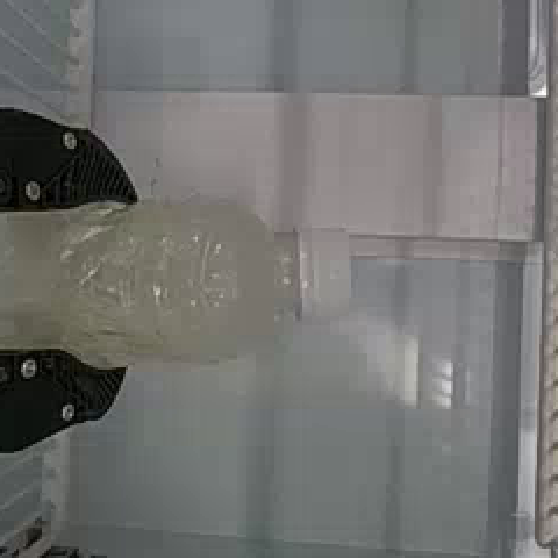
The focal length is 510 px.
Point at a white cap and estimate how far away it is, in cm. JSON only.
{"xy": [322, 242], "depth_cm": 16.3}
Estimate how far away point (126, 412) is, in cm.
31.1
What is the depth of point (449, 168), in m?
0.29
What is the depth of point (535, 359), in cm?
29.6
